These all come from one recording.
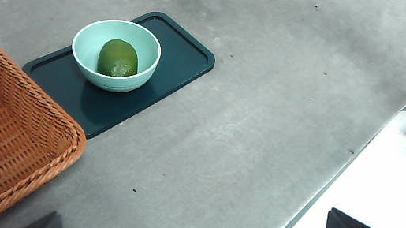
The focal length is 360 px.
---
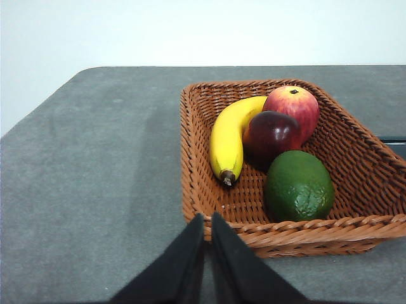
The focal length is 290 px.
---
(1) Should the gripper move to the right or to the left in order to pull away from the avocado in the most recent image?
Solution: left
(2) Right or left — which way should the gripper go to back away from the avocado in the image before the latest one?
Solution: right
